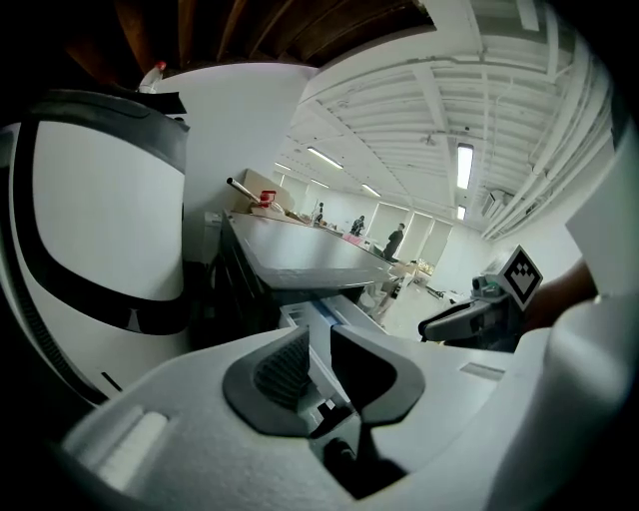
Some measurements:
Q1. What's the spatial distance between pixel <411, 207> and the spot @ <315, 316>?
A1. About 5.89 meters, straight-line.

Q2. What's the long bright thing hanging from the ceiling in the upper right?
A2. It's a ceiling light fixture that's switched on.

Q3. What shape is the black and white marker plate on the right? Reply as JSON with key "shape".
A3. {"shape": "square"}

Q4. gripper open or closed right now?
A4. partly open

